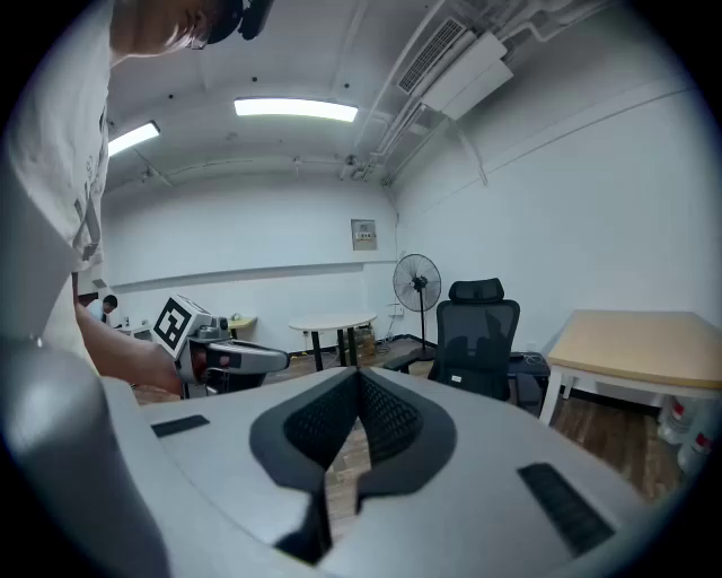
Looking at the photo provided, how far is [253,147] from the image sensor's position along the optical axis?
1836 millimetres

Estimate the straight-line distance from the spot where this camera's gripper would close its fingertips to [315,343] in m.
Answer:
1.862

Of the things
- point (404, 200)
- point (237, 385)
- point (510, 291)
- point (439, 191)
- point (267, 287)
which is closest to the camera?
point (237, 385)

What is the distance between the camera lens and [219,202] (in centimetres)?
207.0

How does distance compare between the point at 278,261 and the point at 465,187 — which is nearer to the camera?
the point at 465,187

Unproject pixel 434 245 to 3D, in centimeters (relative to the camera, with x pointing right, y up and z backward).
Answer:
(104.3, 55.1, -230.5)

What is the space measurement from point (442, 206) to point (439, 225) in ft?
0.874

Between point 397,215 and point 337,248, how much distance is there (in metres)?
1.360

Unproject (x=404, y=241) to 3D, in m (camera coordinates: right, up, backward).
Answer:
(0.761, 0.775, -2.975)

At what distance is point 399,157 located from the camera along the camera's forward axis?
8.086 feet

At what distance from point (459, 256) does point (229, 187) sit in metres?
3.568

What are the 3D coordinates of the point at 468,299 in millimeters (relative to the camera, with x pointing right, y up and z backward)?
(708, -106, -1022)

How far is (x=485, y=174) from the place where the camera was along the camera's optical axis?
1.402 metres

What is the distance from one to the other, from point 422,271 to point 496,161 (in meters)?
1.563

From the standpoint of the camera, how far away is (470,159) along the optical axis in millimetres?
1516

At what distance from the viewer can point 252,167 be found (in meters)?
2.104

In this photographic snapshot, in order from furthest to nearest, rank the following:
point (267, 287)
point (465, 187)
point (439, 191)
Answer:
point (267, 287) > point (439, 191) > point (465, 187)

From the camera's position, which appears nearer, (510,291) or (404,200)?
(510,291)

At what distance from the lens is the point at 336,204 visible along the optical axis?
275.4 cm

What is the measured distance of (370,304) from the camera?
9.643ft

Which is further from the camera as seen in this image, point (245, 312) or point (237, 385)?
point (245, 312)

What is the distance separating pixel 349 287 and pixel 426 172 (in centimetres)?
222.0

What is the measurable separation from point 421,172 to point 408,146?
474mm

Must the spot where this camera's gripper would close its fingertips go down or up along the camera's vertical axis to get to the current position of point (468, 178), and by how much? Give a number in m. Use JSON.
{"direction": "up", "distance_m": 1.281}

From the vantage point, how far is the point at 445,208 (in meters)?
2.040

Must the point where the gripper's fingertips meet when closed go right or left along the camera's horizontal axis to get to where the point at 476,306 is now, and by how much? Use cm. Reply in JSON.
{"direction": "right", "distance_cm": 74.0}

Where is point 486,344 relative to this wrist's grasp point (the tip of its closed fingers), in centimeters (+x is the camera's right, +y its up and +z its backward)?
(72.3, -29.8, -71.3)
